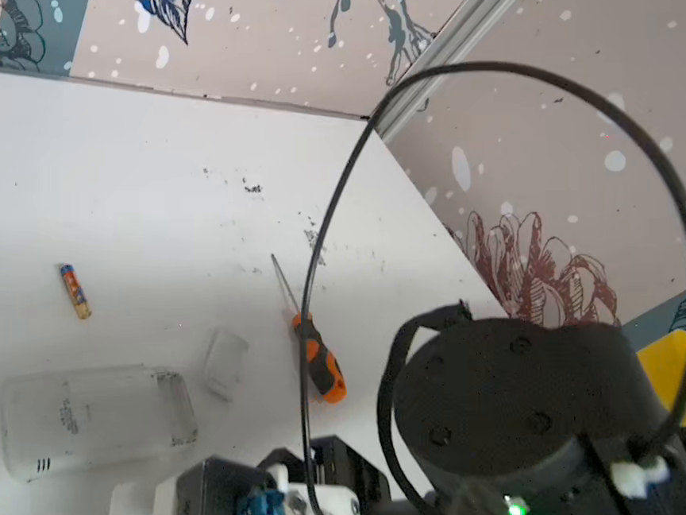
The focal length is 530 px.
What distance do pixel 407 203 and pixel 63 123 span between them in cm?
50.4

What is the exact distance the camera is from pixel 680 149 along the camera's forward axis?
2.435ft

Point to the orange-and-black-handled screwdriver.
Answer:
[317,366]

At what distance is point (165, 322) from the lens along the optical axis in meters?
0.427

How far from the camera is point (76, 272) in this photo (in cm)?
39.3

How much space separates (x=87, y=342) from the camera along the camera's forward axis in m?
0.370

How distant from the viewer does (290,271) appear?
1.871 feet

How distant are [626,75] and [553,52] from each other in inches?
3.68

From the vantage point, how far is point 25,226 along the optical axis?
383 mm

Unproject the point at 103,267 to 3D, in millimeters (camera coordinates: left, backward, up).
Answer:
(197, -413, -9)

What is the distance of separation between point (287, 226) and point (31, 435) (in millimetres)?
363

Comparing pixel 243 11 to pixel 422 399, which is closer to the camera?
pixel 422 399

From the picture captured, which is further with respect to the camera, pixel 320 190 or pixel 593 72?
pixel 593 72

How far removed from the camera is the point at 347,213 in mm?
705

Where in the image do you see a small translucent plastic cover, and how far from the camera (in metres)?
[226, 364], 0.445 metres

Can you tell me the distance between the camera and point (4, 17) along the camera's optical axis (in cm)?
45.2

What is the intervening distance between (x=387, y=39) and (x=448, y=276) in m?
0.336

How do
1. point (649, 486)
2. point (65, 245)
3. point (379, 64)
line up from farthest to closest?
point (379, 64)
point (65, 245)
point (649, 486)

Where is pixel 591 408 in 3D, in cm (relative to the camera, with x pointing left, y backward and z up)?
(-6.5, -18.1, -3.8)
